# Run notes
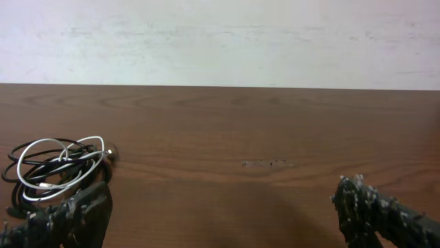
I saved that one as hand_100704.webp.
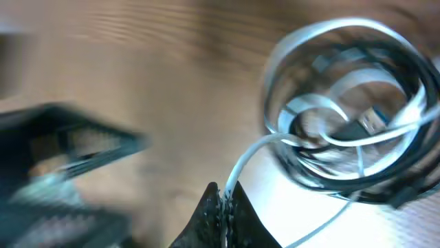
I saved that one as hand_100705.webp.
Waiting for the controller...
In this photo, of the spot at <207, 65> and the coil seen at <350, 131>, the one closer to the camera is the coil seen at <350, 131>.
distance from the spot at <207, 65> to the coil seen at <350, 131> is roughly 169 mm
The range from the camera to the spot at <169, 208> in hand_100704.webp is 281 mm.
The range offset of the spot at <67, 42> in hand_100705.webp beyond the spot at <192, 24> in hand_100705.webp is 298 mm.
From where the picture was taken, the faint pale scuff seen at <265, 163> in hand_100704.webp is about 350 mm away.
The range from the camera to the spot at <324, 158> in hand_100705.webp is 192 mm.
